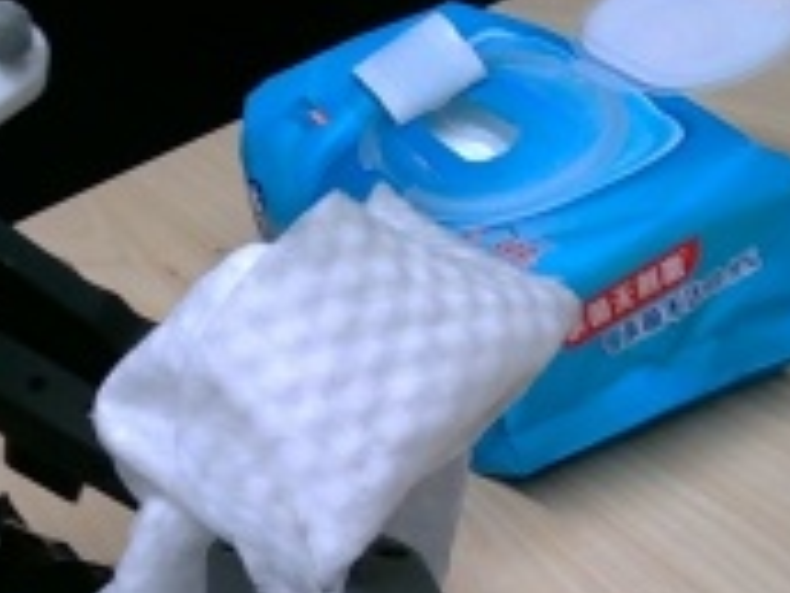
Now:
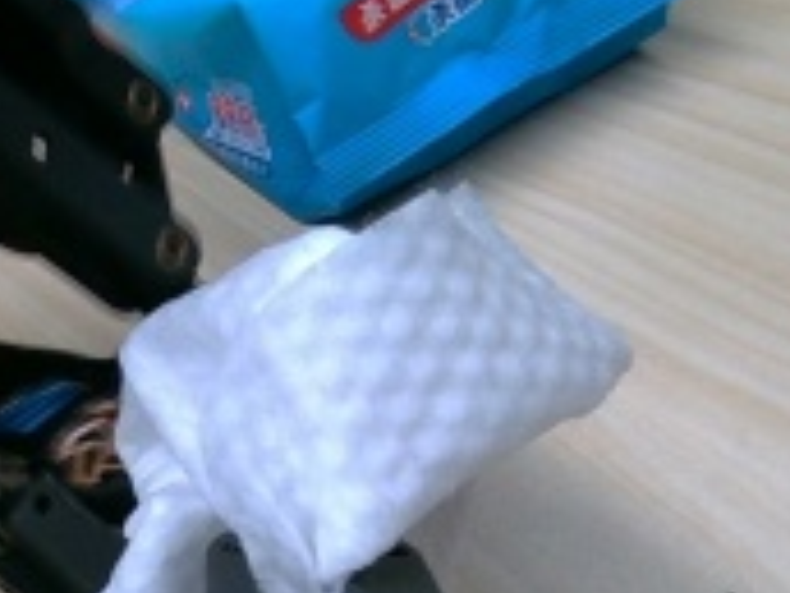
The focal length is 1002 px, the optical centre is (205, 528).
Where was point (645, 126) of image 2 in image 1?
[788, 443]
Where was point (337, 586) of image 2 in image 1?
moved
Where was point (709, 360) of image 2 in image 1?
out of view
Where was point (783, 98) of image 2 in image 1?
out of view
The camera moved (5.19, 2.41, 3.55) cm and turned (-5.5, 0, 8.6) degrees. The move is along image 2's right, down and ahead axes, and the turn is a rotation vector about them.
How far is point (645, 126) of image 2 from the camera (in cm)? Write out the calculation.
In image 1: (788, 443)
Lens distortion: small
Without the rotation = (788, 443) rotated by (5.5, 0, -8.6) degrees = (771, 257)
Shift in y = 257 - 126 = 131 px
Pixels from centre = 257 - 528 = -271 px
Depth = (focal length · move down - pixels from centre · move ahead) / shift = (1002 · 2.41 - (-271) · 3.55) / 131 = (2414.82 - (-962.05)) / 131 = 3376.87 / 131 = 25.8 cm
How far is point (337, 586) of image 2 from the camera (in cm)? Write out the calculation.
In image 1: it moved, so can't triangulate
Depth by eye ≈ 9.1 cm
